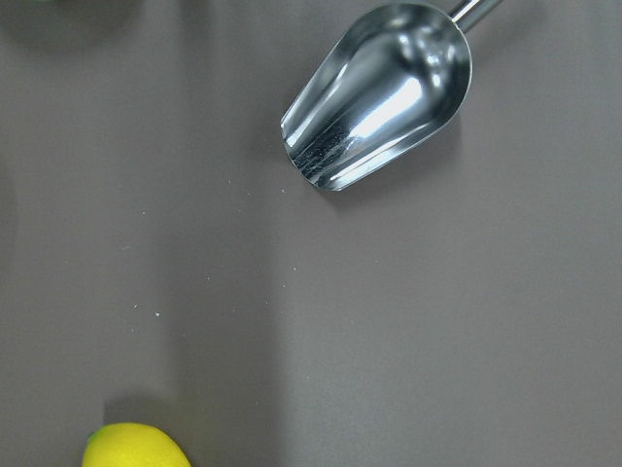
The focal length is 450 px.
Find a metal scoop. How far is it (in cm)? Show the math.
Location: (380, 94)
Endpoints: (343, 37), (444, 125)
Size in the image = sqrt((444 - 343)^2 + (125 - 37)^2) = 134 px
Real size: about 9.5 cm
Depth = focal length * real size / size in the image = 450 * 9.5 / 134 = 31.9 cm
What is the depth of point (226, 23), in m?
0.360
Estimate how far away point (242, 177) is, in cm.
35.9
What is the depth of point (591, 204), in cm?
34.1
